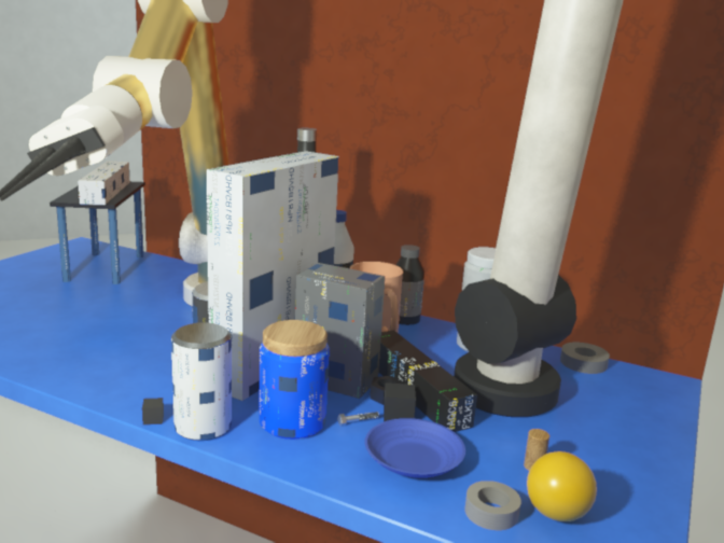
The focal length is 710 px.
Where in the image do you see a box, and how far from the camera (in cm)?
[265, 247], 87.2 cm

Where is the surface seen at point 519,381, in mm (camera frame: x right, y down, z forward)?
(202, 141, 913)

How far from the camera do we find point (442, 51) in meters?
1.283

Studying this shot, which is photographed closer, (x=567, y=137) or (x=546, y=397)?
(x=567, y=137)

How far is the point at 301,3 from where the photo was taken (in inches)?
54.35

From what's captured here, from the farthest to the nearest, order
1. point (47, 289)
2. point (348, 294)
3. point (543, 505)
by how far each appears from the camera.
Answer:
point (47, 289)
point (348, 294)
point (543, 505)

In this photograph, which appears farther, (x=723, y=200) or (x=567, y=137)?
(x=723, y=200)

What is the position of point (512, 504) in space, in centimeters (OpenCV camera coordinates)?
(14.8, 22.9, 70.1)

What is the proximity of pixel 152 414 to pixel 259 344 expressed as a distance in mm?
155

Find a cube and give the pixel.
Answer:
[399, 401]

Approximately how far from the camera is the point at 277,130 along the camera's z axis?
1.481 meters

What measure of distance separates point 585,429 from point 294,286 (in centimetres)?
41.1

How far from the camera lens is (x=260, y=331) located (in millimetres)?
900

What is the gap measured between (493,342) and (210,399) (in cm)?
35.0

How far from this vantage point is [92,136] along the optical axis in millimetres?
768

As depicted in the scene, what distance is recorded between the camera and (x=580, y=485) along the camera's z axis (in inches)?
26.79

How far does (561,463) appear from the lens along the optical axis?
0.692 metres

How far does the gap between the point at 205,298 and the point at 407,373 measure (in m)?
0.283

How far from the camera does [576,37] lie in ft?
2.479

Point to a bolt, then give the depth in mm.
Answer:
[356, 417], 861 mm
